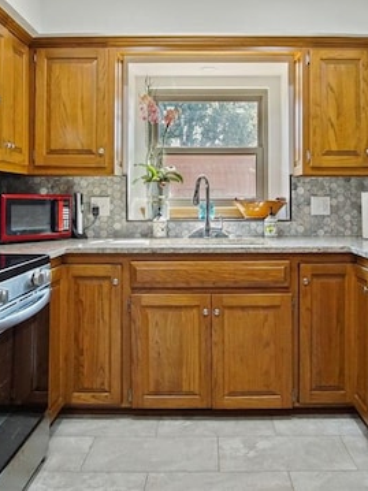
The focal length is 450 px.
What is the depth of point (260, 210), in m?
2.831
